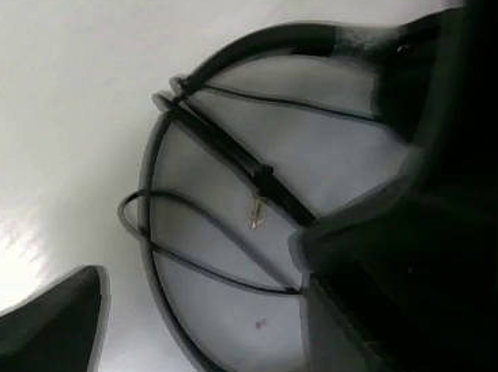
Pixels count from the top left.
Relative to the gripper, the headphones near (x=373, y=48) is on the right.
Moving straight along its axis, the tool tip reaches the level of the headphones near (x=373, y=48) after 10 cm.
